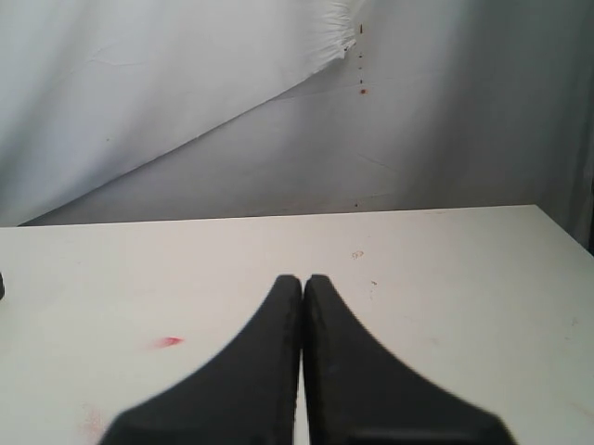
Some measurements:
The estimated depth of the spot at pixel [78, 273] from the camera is 57.6 cm.
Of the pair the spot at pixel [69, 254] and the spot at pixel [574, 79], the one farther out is the spot at pixel [574, 79].
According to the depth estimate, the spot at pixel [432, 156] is 94.2 cm from the camera.
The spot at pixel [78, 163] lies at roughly 90.4 cm from the camera.
